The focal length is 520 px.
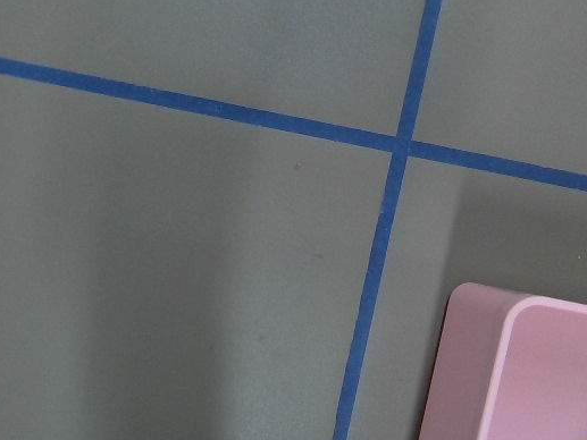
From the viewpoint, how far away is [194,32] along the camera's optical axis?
32.7 cm

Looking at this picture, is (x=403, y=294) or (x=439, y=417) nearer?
(x=439, y=417)

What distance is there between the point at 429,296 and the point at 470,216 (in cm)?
5.7

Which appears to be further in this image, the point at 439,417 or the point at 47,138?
the point at 47,138

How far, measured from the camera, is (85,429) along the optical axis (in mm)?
335

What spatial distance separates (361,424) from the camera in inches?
13.40

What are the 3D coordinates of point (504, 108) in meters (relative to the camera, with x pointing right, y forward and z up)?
(0.132, 0.334, 0.070)

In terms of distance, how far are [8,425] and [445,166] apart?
0.33 m

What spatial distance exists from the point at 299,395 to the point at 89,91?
0.23 metres

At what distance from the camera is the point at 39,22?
325mm

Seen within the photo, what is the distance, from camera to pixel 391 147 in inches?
13.12

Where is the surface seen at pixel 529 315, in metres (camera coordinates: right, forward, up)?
(0.150, 0.336, -0.061)

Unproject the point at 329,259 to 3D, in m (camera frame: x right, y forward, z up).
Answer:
(0.023, 0.335, -0.025)

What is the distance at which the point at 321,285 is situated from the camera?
13.22 inches

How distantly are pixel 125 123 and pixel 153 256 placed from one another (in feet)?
0.28

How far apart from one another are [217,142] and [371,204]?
10.5cm

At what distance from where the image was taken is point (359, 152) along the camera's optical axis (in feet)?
1.09

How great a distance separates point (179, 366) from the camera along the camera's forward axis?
336 millimetres

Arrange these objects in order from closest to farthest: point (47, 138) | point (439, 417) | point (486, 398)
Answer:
point (486, 398) → point (439, 417) → point (47, 138)

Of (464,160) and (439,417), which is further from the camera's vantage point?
(464,160)

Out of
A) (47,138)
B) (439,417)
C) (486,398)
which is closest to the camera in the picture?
(486,398)

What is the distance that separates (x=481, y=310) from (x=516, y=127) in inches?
5.10

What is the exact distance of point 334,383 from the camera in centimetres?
33.9
